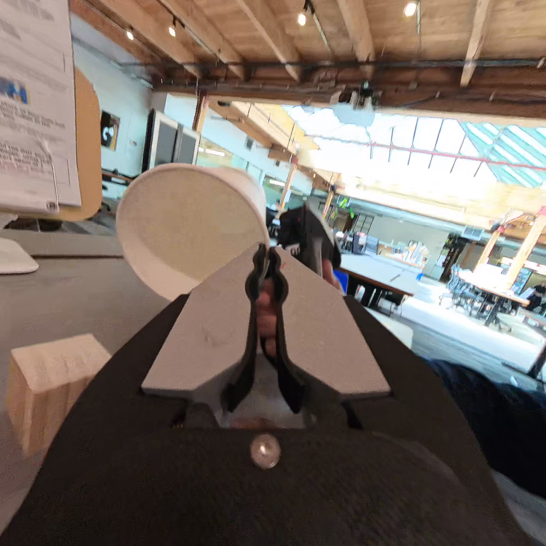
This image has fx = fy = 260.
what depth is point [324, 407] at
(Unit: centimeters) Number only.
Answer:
6.6
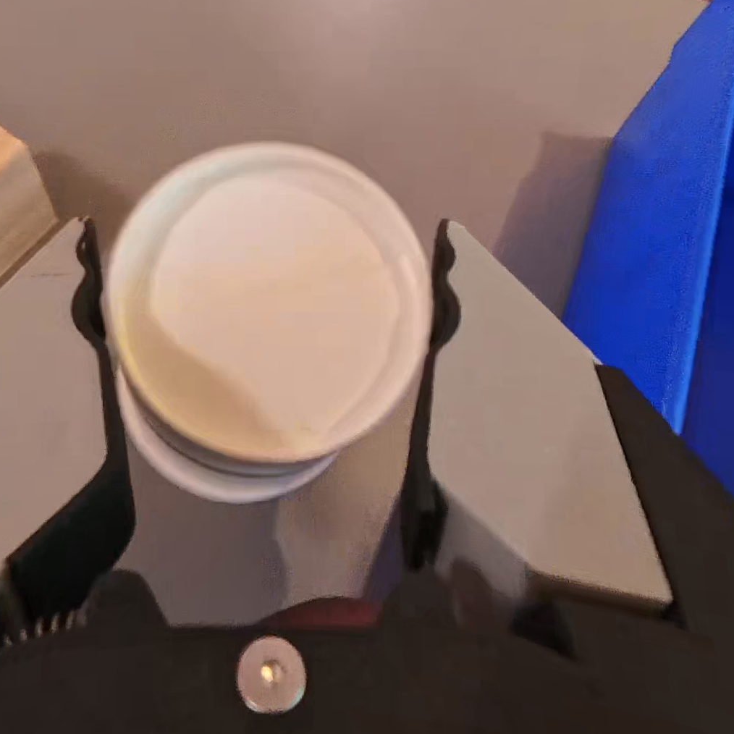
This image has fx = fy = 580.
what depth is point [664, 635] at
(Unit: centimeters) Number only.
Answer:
6.7
